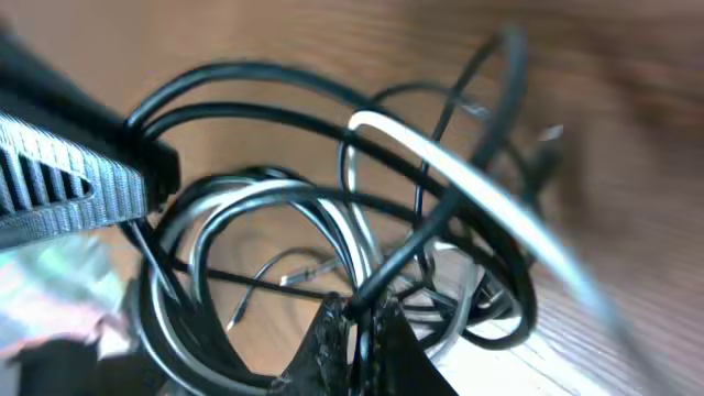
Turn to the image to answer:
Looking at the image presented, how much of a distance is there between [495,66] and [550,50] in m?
0.035

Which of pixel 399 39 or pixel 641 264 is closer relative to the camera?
pixel 641 264

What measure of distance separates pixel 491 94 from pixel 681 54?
0.098 metres

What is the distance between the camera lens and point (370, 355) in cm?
6.4

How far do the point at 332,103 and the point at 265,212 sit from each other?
0.460 ft

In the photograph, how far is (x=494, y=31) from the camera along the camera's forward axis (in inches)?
10.05

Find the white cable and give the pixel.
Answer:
[495, 202]

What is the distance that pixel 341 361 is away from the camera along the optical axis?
0.200ft

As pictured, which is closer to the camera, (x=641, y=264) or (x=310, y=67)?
(x=641, y=264)

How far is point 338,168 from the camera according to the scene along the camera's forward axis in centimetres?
33.3

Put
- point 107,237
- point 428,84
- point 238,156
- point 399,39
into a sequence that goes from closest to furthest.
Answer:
point 428,84, point 399,39, point 238,156, point 107,237

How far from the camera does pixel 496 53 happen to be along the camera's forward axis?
0.251 metres

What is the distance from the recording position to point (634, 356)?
0.174 metres

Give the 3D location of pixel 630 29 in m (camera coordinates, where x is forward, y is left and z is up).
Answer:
(0.199, -0.159, 0.094)

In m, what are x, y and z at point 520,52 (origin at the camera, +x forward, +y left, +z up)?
(0.239, -0.116, 0.097)

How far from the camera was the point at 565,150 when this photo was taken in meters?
0.210

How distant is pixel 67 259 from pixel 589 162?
102.7 cm

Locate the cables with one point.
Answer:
(329, 220)

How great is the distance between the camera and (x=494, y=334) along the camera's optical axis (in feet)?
0.720
